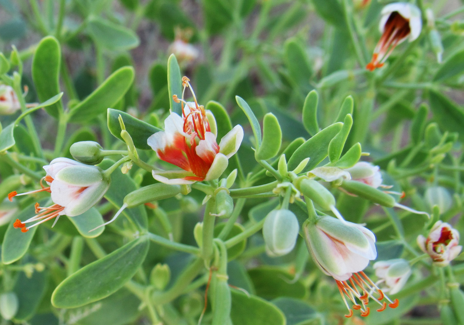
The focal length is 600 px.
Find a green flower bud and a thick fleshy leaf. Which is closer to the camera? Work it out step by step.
Green flower bud: at (280, 232), depth ≈ 9.4 cm
Thick fleshy leaf: at (100, 276), depth ≈ 11.6 cm
Compare the depths: 9.4 < 11.6
Answer: green flower bud
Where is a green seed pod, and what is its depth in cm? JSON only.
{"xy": [150, 194], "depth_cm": 10.0}
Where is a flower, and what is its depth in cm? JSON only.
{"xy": [193, 144], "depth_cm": 10.0}
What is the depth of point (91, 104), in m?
0.133
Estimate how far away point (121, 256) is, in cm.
11.9
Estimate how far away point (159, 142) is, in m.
0.100
